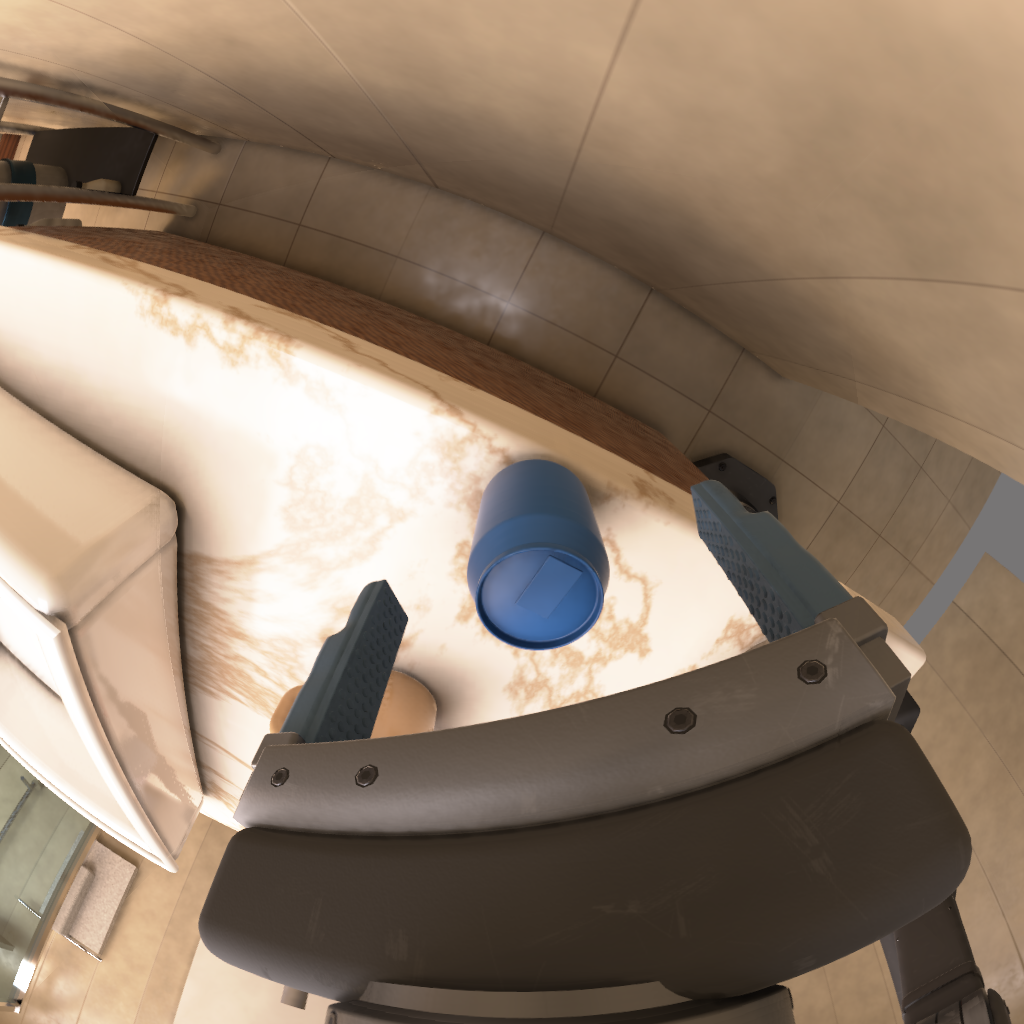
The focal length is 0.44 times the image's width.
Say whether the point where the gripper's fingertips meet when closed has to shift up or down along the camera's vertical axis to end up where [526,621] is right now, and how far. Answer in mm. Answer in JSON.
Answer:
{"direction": "down", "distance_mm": 25}

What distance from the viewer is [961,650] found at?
1.251 meters

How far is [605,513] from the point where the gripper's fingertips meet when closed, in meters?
0.098

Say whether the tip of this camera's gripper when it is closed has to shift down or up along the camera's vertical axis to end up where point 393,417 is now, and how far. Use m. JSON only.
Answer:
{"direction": "up", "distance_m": 0.064}

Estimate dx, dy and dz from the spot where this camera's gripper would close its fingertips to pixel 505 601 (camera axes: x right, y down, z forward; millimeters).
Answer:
(-12, 17, 8)

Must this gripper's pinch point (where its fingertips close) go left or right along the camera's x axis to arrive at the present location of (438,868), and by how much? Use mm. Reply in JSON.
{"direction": "left", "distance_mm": 19}

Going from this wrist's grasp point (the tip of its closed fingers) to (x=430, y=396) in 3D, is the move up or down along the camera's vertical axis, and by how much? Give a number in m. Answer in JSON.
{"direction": "up", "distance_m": 0.075}

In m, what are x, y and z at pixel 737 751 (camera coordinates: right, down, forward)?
(0.029, 0.031, 0.047)

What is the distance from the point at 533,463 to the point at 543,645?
8.6 cm

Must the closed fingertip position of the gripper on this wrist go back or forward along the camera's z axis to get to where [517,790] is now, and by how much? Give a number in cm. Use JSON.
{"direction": "back", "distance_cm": 10.0}

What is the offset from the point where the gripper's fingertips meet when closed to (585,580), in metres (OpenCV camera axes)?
(0.016, 0.008, 0.003)

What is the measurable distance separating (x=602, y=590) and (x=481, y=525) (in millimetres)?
54

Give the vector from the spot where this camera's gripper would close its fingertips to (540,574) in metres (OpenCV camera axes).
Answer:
(0.000, 0.006, 0.001)

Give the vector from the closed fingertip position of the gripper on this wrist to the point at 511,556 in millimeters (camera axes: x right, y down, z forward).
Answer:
(-10, -1, 0)

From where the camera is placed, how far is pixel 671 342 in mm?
1035

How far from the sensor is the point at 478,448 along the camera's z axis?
22.7 cm

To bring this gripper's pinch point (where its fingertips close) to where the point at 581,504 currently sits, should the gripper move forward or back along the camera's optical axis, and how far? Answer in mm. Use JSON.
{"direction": "forward", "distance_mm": 30}

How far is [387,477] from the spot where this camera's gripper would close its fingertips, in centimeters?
11.7

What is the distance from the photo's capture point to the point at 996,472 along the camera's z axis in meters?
1.114

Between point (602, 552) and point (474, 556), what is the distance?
0.048 m
